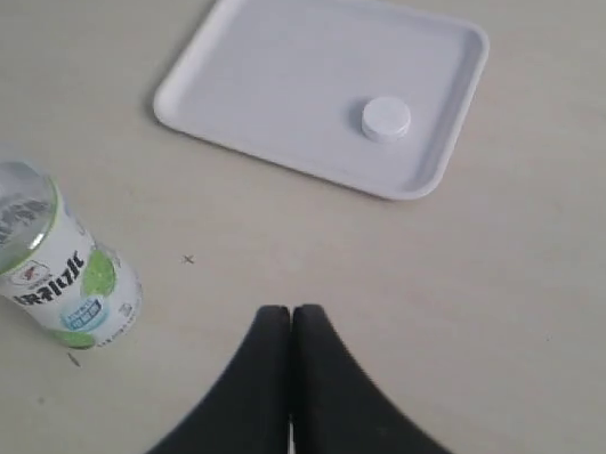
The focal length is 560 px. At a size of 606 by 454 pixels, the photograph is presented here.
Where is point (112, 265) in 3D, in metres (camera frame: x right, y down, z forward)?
(-0.127, 0.025, 0.376)

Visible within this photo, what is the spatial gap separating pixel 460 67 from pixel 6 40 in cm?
44.1

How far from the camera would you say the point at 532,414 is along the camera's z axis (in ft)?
1.213

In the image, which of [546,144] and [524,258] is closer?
[524,258]

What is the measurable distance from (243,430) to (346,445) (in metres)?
0.013

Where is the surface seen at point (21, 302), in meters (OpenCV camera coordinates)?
(-0.166, 0.045, 0.333)

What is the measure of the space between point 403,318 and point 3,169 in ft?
0.881

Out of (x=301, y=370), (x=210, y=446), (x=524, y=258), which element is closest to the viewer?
(x=210, y=446)

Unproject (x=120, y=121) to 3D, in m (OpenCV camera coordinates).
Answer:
(-0.163, -0.094, 0.494)

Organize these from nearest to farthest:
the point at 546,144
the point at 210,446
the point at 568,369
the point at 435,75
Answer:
the point at 210,446 → the point at 568,369 → the point at 546,144 → the point at 435,75

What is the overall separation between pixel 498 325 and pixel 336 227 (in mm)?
133

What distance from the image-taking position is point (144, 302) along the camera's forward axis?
16.57 inches

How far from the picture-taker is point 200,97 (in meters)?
0.499

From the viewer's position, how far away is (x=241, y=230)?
0.440 m

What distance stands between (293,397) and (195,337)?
314 millimetres

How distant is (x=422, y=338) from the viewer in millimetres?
395

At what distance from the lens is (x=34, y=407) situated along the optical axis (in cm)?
39.4

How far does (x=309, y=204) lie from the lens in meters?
0.446

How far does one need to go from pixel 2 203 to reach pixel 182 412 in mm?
187

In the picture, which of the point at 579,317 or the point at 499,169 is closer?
the point at 579,317

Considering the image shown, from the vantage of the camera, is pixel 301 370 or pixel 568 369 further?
pixel 568 369

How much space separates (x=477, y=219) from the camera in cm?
43.0

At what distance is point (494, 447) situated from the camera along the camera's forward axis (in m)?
0.363
